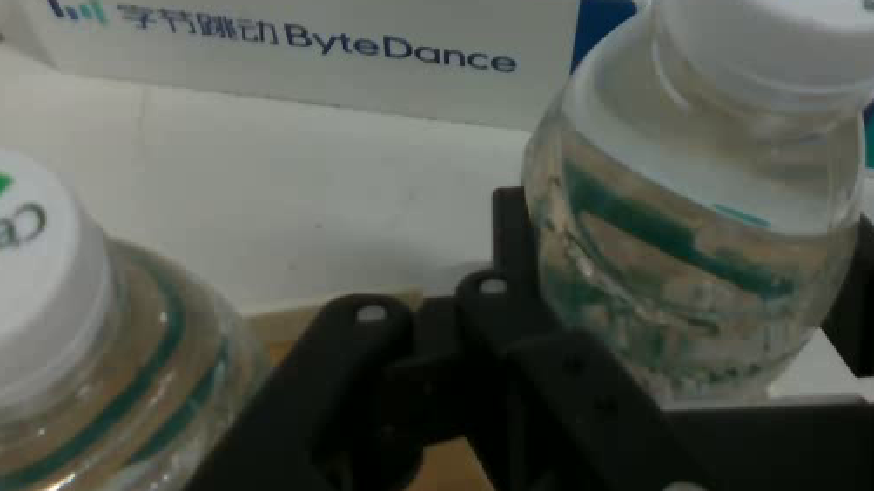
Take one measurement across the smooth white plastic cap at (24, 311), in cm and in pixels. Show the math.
Physical span ≈ 3.1 cm
Edges: (24, 157), (24, 399)
Span in the image = 399 − 157 = 242 px
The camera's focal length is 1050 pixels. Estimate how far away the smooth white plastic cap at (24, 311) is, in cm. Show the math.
Distance = focal length × physical span ÷ span in the image = 1050 × 3.1 ÷ 242 = 13.5 cm
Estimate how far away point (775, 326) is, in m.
0.16
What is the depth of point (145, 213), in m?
0.35
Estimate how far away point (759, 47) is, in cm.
13.0
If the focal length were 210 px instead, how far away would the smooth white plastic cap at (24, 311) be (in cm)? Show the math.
Distance = focal length × physical span ÷ span in the image = 210 × 3.1 ÷ 242 = 2.7 cm
